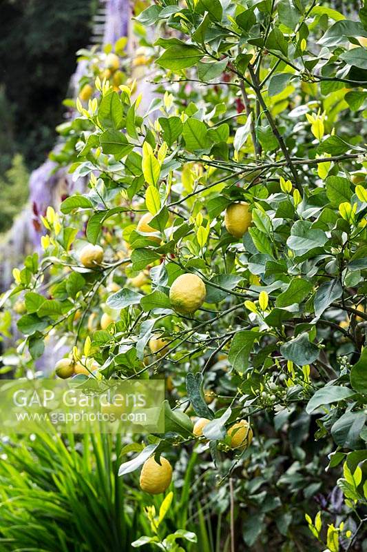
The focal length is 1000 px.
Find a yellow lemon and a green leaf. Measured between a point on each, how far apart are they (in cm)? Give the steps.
Yellow lemon: pixel (187, 293), depth ≈ 173.9 cm
Green leaf: pixel (328, 397), depth ≈ 162.5 cm
Gap in the image plane ≈ 28.1 cm
Depth gap = 173.9 - 162.5 = 11.4 cm
Distance = sqrt(gap in the image plane^2 + depth gap^2) = sqrt(28.1^2 + 11.4^2) = 30.3 cm
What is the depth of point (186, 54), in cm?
184.9
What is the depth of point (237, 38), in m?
1.87
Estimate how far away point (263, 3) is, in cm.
179.5
